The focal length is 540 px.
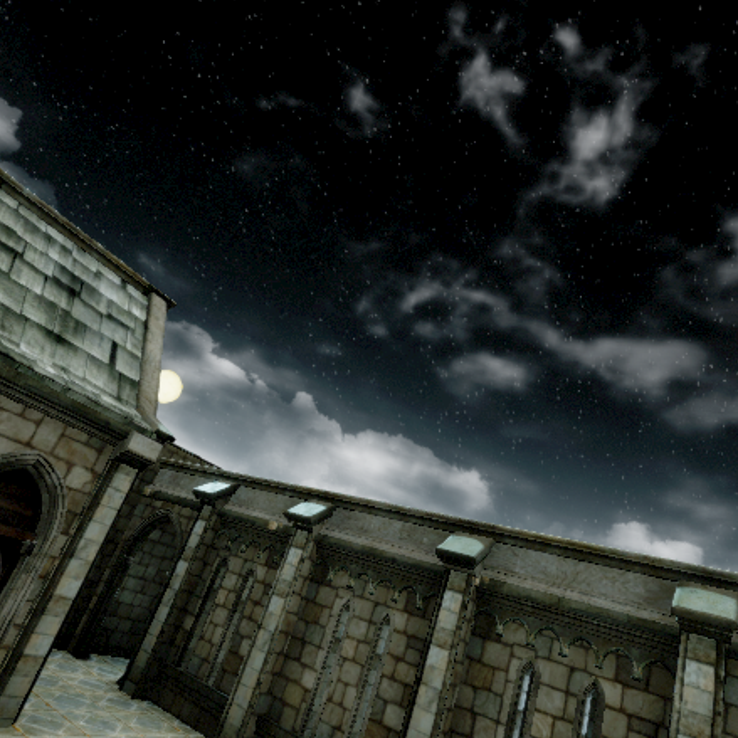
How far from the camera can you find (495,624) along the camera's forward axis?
8.89 m

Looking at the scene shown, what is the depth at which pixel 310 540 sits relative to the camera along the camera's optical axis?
1123 cm

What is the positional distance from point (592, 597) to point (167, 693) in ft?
30.3

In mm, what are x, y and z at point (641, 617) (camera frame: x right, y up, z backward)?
(4023, -3690, -7623)

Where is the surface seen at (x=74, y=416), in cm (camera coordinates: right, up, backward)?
(-477, -81, -891)

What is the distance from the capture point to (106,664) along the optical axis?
13.5 meters

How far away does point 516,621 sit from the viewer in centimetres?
873

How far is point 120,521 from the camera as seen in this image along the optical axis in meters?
14.6

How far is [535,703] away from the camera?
7987 millimetres

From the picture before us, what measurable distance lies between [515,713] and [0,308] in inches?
407

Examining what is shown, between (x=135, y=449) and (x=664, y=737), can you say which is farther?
(x=135, y=449)

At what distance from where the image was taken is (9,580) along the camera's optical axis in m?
8.39

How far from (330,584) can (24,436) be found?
6.17 meters

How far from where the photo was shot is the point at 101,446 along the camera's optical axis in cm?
941

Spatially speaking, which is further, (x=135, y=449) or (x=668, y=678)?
(x=135, y=449)

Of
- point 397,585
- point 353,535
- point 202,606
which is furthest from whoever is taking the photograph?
point 202,606

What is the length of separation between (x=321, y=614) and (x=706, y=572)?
22.7 ft

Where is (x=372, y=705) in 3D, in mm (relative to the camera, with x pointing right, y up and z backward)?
(76, -5966, -9229)

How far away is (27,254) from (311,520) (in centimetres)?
722

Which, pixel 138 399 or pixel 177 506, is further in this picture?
pixel 177 506

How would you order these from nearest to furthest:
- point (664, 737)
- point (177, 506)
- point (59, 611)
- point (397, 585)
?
point (664, 737) → point (59, 611) → point (397, 585) → point (177, 506)

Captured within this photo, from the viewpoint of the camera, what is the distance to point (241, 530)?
1277 centimetres

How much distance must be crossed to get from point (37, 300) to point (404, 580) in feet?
27.2
